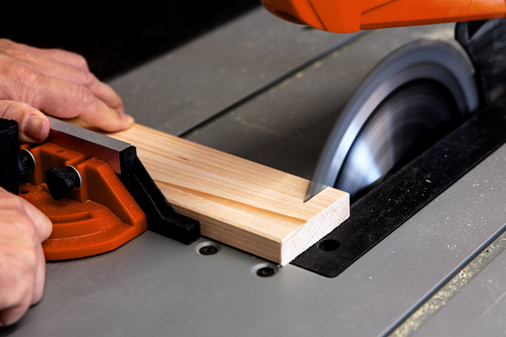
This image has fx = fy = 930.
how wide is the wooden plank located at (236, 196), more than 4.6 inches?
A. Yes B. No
B.

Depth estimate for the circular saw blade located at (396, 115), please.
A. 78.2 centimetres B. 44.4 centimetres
A.

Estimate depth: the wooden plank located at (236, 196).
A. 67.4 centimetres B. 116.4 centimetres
A.

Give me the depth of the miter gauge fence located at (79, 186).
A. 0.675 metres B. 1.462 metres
A.

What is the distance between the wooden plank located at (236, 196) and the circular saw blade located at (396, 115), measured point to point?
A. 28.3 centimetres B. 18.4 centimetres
B.

